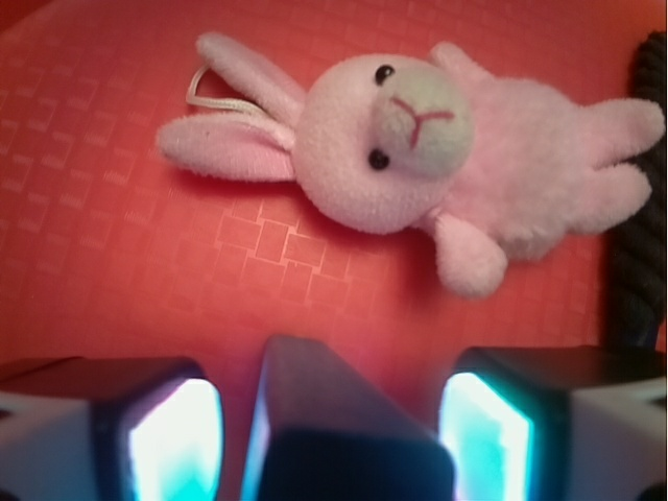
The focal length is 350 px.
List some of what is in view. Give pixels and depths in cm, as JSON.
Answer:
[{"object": "pink plush bunny", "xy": [418, 167], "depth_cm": 5.9}]

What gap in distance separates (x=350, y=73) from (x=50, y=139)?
7.5 centimetres

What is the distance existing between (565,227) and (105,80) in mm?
115

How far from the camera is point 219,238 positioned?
3.31 inches

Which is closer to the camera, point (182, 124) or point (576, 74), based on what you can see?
point (182, 124)

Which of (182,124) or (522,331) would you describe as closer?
(182,124)

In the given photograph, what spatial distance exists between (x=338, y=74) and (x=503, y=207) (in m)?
0.042

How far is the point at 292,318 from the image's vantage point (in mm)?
84

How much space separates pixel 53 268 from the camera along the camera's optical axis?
7.8 cm

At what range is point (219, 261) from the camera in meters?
0.083

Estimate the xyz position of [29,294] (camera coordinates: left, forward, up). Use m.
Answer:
(0.068, 0.076, -0.009)

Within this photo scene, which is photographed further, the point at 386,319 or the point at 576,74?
the point at 576,74

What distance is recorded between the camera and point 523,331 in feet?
0.305

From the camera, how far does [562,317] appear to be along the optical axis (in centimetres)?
9.5

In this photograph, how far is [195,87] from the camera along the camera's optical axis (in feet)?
0.281

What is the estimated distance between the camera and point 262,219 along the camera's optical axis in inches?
3.39

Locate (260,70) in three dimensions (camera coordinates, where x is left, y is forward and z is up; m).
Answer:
(0.013, 0.077, 0.042)

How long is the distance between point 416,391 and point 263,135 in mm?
73
